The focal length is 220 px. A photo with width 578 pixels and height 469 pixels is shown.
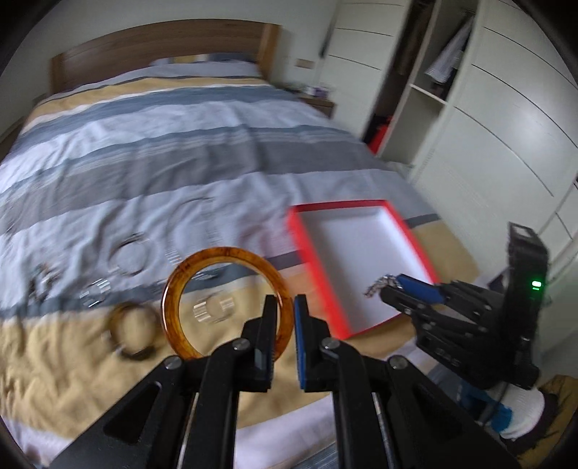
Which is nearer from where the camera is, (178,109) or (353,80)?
(178,109)

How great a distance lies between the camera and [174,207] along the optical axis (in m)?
0.33

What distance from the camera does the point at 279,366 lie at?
221mm

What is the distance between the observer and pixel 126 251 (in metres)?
0.27

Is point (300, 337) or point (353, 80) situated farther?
point (353, 80)

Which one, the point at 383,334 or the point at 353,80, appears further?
the point at 353,80

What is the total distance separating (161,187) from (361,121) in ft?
4.91

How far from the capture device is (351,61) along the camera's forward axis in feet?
4.05

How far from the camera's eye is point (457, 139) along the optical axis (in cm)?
79.6

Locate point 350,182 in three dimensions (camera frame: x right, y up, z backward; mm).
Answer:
(146, 137, -476)

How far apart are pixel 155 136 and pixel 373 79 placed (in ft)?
4.69

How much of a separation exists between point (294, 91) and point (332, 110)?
35.4 centimetres

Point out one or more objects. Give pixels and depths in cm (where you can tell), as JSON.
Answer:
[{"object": "amber bangle", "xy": [224, 299]}, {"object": "red-rimmed tray", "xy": [361, 260], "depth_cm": 34.7}, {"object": "striped bedspread", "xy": [145, 162], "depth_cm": 39.4}, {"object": "metal wristwatch", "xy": [378, 285]}]

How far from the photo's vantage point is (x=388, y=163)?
4.584 feet

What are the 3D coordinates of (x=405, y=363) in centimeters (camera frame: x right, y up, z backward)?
(4.2, -4.3, -6.3)

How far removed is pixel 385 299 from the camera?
18.9cm

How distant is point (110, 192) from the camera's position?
320 millimetres

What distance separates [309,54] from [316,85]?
0.33 meters
